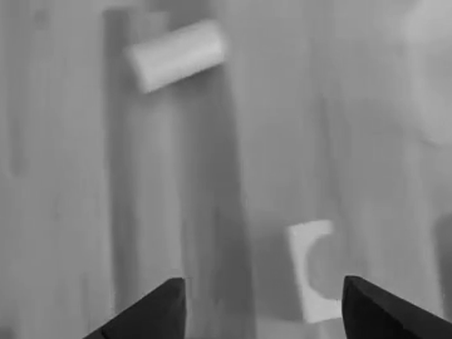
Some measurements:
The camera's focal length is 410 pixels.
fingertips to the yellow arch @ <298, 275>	14.0 cm
